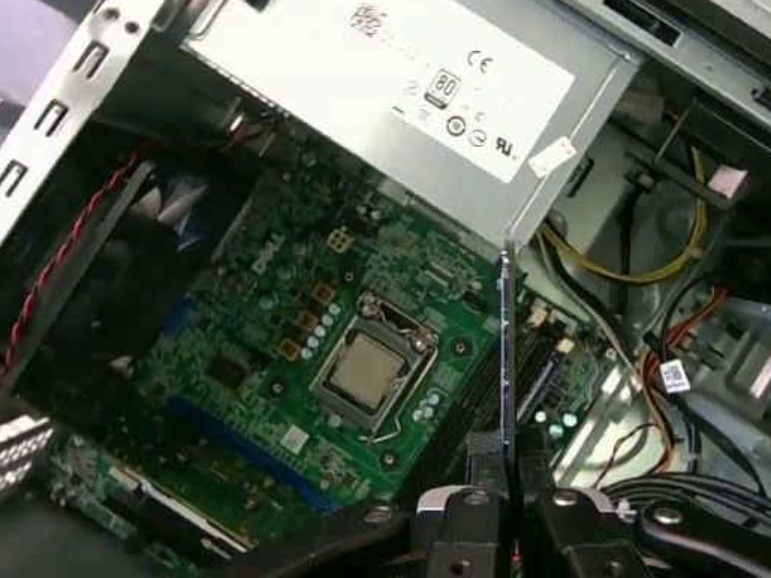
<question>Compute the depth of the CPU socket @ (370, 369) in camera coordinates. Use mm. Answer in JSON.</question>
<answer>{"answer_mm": 330}</answer>
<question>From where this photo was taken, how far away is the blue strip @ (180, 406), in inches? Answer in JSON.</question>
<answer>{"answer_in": 12.8}</answer>
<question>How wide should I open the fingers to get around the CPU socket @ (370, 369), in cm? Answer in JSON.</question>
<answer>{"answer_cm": 4.7}</answer>
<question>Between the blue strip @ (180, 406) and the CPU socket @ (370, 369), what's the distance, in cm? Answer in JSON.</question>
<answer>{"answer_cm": 10.7}</answer>
